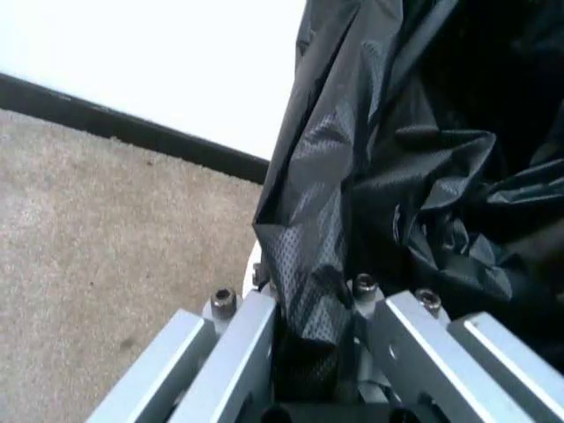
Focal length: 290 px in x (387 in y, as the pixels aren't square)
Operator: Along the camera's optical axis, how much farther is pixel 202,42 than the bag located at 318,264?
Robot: 39.5 centimeters
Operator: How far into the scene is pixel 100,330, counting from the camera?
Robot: 39.6 centimeters
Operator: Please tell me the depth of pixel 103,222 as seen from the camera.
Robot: 47.6 centimeters
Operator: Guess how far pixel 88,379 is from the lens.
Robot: 36.3 centimeters
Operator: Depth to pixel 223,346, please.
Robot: 7.1 centimeters
